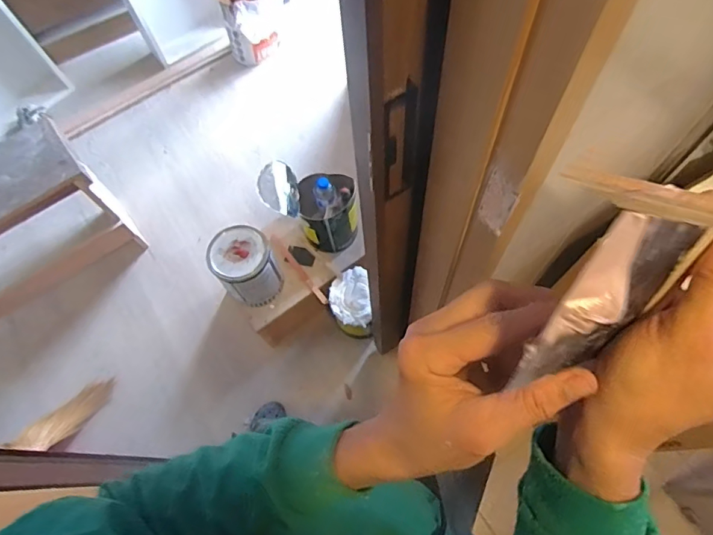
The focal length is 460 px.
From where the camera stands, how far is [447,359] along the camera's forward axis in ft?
0.809

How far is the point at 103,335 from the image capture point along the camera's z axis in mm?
1664

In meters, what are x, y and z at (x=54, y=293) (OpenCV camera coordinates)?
(-1.028, 0.089, 1.617)

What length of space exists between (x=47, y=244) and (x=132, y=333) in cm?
58.6

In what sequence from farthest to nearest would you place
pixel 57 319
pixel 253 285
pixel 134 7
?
pixel 134 7 > pixel 57 319 > pixel 253 285

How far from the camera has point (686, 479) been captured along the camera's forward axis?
1367 mm

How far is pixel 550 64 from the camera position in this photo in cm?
33.9

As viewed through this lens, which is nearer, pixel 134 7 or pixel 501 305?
pixel 501 305

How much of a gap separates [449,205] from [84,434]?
144.4 centimetres

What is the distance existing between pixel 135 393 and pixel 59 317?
16.45 inches

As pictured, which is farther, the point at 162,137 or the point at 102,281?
the point at 162,137

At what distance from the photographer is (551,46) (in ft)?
1.080

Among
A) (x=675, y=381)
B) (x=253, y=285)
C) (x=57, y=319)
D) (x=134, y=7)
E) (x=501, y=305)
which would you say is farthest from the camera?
(x=134, y=7)

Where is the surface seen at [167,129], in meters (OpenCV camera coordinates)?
(-0.820, -0.601, 2.043)

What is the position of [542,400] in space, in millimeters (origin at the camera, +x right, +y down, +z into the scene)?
(93, 66, 229)

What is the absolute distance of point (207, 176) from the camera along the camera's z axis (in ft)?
6.299

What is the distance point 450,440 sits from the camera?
9.58 inches

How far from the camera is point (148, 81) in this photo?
2.158 metres

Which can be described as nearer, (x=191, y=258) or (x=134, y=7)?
(x=191, y=258)

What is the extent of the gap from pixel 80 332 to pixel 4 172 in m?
0.587

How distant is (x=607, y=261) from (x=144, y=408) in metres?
1.621

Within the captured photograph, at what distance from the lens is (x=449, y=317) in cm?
26.8

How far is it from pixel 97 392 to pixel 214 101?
1.293 m
